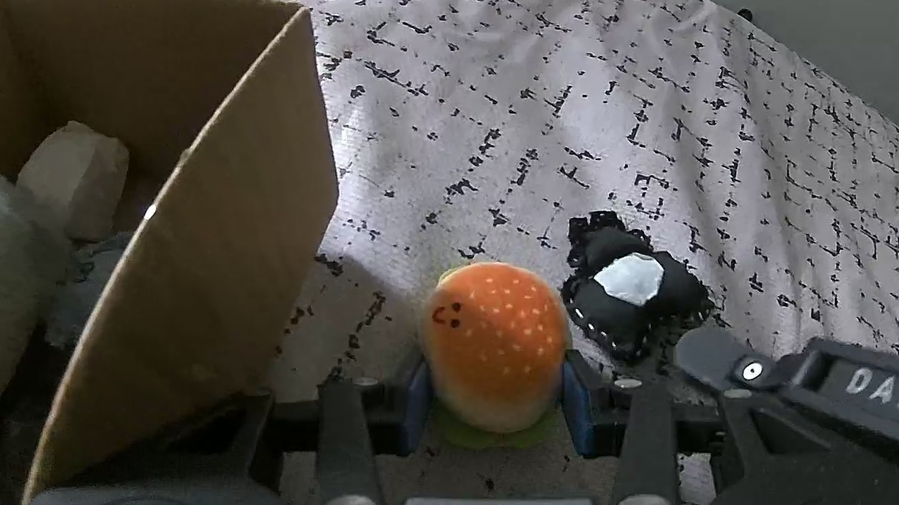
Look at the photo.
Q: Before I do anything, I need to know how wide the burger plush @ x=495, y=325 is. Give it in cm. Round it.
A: 4 centimetres.
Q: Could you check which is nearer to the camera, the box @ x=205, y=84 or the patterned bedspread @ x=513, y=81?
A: The box.
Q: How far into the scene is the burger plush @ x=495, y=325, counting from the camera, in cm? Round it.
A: 13 centimetres.
